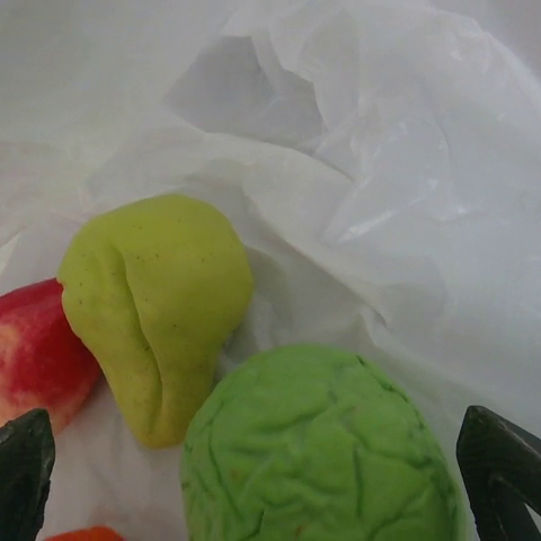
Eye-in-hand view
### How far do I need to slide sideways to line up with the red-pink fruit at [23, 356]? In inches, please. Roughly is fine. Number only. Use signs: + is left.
+3

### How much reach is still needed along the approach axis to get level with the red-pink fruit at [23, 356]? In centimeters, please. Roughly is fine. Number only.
5

